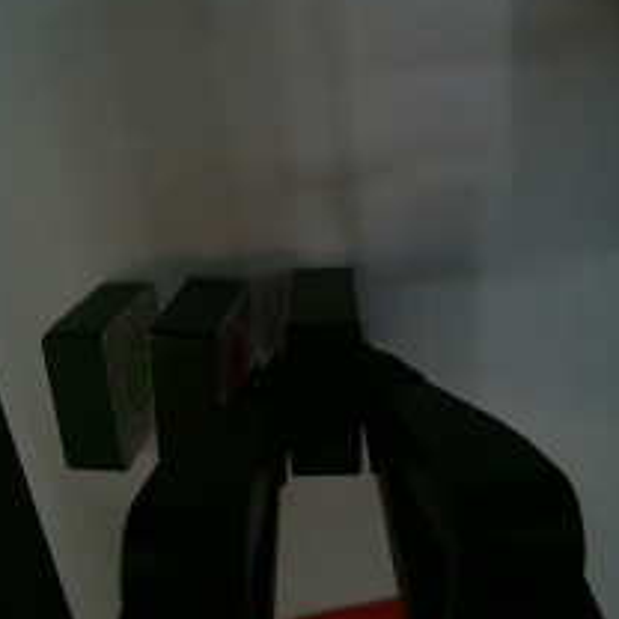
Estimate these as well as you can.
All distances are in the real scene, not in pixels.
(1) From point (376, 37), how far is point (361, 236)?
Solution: Roughly 1.8 inches.
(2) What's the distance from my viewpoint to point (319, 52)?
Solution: Roughly 5.6 inches.
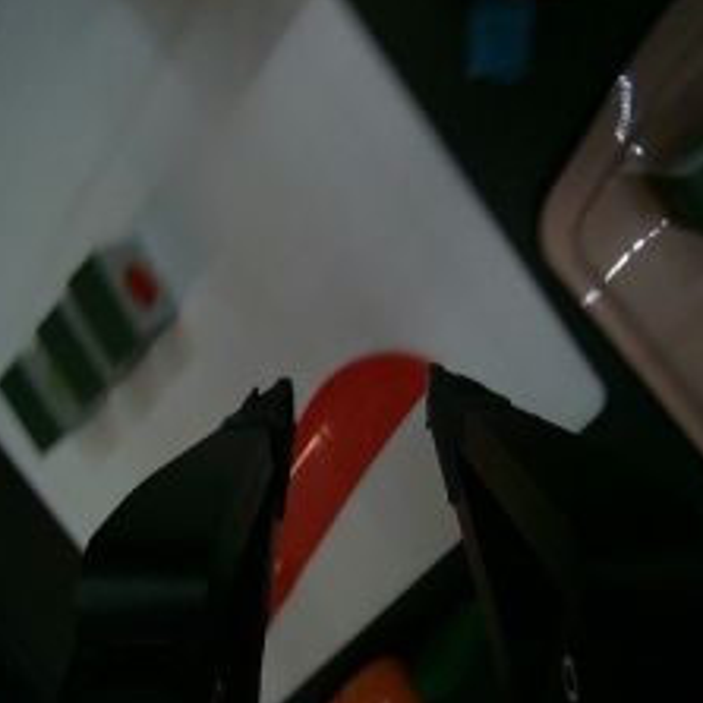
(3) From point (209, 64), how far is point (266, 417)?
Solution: Roughly 6.5 inches.
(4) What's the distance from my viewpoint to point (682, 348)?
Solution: Roughly 9.0 inches.
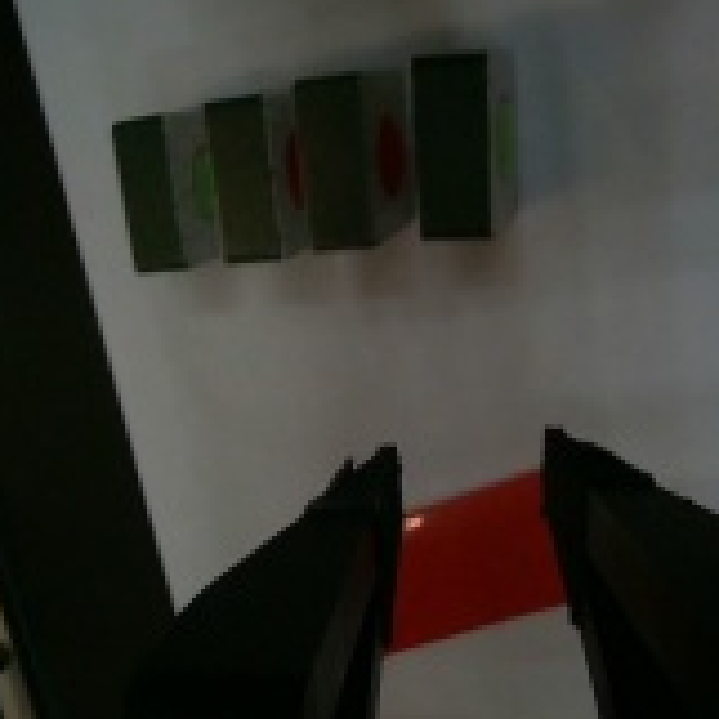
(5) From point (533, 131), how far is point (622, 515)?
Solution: Roughly 5.0 inches.
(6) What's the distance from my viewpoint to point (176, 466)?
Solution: Roughly 11.1 inches.
